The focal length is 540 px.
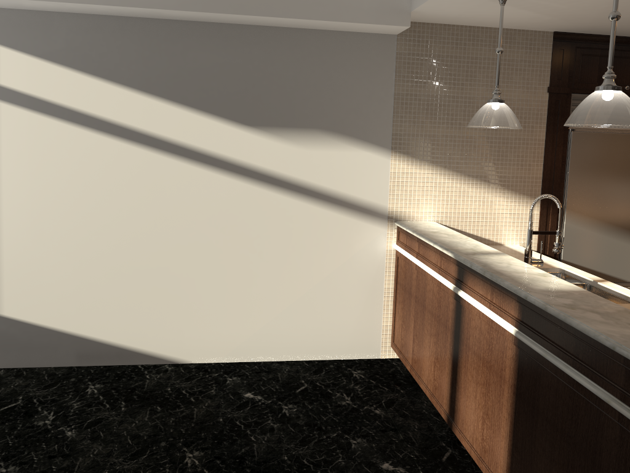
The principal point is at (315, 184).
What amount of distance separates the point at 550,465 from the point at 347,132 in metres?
2.52

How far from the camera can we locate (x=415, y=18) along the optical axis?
12.9 feet

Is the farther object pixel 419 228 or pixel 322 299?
pixel 322 299

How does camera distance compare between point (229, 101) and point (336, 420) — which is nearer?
point (336, 420)

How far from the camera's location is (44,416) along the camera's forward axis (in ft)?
10.6

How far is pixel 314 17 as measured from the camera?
363 centimetres

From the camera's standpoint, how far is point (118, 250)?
3887mm

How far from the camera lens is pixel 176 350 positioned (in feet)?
13.2

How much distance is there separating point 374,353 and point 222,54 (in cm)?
255

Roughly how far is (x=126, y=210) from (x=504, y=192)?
2.87m

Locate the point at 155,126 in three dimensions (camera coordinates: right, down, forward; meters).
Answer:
(-1.13, -0.41, 3.84)

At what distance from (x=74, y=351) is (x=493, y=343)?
293 cm

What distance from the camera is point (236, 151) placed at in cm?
394

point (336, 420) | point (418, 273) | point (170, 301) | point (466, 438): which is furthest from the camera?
point (170, 301)

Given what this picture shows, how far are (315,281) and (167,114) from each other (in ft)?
5.38

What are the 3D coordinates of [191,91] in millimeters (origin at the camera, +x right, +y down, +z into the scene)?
(-880, -664, 3854)

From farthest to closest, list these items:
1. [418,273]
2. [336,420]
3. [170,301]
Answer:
[170,301], [418,273], [336,420]

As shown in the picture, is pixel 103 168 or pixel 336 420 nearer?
pixel 336 420

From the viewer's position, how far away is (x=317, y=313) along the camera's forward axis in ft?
13.6

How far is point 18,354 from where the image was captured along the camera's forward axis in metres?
3.86

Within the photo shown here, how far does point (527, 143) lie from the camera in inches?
168

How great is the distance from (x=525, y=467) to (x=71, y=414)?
2556 mm

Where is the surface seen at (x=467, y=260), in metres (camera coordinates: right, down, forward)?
(0.82, 0.40, 2.91)
